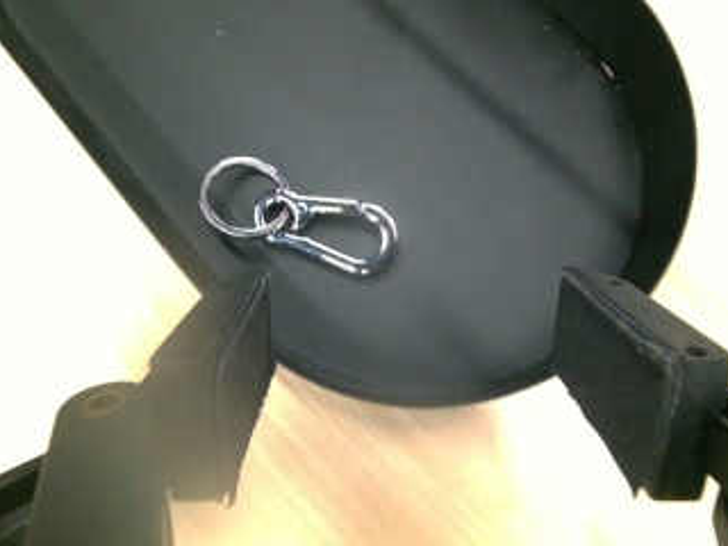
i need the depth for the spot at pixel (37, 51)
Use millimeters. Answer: Roughly 188 millimeters.
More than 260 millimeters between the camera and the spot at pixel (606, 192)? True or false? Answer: False.
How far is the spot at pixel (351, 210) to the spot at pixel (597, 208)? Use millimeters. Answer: Roughly 81 millimeters.
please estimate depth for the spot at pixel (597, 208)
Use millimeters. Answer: Roughly 162 millimeters.
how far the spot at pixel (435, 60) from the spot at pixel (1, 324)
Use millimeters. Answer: Roughly 177 millimeters.
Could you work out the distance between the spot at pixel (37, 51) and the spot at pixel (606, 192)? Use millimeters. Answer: Roughly 214 millimeters.
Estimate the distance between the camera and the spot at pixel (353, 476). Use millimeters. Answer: Roughly 154 millimeters.
